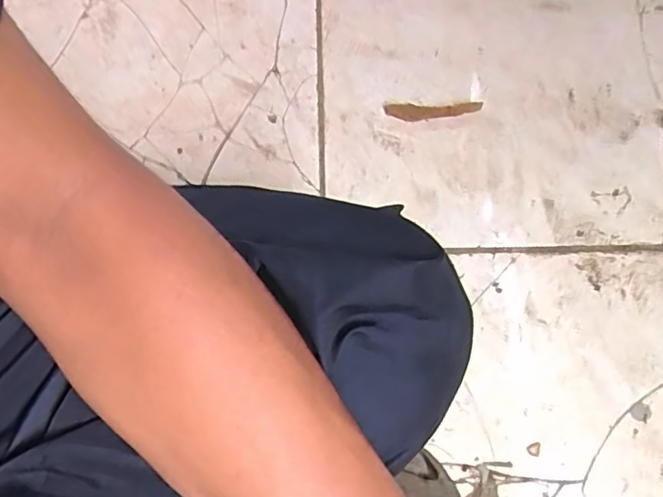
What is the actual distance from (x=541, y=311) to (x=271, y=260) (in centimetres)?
31.9

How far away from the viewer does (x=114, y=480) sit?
0.273 metres

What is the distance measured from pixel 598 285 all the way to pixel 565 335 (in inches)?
2.16

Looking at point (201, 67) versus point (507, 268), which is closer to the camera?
point (507, 268)

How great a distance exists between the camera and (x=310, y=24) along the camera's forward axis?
61.7 centimetres

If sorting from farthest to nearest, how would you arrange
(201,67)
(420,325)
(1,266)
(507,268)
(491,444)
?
(201,67) > (507,268) > (491,444) > (420,325) > (1,266)

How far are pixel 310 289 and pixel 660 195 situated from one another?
0.424m

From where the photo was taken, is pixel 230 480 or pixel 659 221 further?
pixel 659 221

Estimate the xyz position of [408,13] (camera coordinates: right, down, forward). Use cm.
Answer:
(8.4, -25.9, 61.9)

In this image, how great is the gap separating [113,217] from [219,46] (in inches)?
17.28

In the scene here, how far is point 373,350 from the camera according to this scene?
0.266m

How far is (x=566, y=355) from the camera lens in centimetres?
48.1

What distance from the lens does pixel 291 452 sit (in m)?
0.228

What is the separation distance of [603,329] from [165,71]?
0.487m

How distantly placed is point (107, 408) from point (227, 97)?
41.3 centimetres

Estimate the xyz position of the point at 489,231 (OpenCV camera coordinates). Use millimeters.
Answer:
(147, -16, 522)

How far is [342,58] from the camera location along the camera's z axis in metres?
0.600

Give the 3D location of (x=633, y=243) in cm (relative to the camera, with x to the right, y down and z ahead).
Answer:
(27.3, -0.4, 50.7)

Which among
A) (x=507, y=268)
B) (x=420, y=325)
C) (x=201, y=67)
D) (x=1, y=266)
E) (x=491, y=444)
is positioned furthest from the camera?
(x=201, y=67)

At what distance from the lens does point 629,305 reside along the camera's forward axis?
48.8cm

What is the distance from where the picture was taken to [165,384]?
21.9 cm

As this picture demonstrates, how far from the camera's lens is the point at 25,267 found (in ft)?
0.687

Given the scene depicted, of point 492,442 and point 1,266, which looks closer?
point 1,266
